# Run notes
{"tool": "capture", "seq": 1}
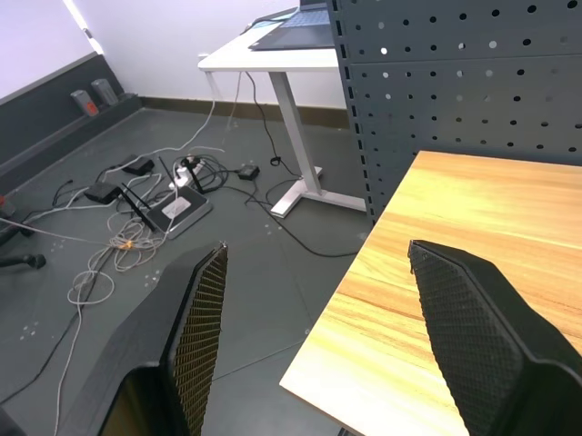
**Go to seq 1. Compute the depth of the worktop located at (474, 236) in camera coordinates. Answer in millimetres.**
330 millimeters

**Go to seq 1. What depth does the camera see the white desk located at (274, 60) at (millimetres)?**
883 millimeters

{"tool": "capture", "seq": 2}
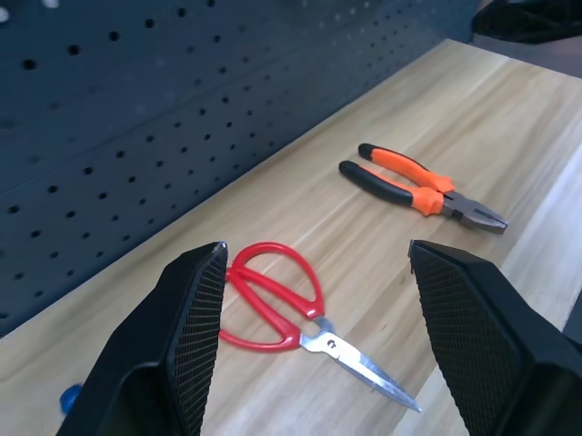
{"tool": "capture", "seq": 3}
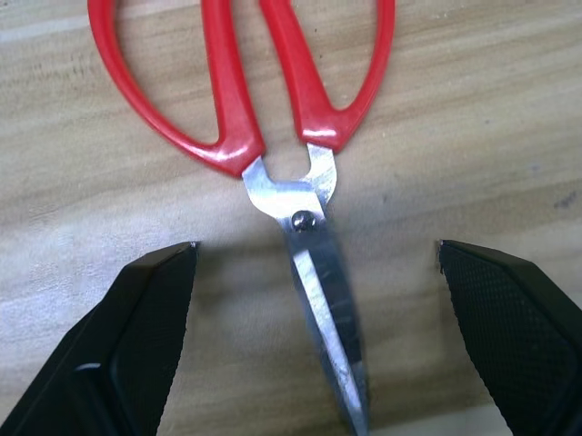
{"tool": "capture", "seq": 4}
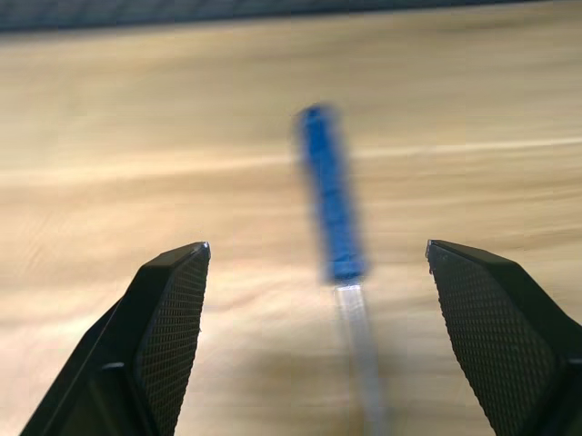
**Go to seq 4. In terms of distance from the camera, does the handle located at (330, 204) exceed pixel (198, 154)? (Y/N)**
N

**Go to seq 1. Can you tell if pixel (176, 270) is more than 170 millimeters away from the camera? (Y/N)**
N

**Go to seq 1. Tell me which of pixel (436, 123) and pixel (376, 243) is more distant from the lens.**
pixel (436, 123)

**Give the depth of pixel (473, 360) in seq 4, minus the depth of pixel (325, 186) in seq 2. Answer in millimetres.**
-276 millimeters

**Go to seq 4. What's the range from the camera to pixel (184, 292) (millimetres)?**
82 millimeters

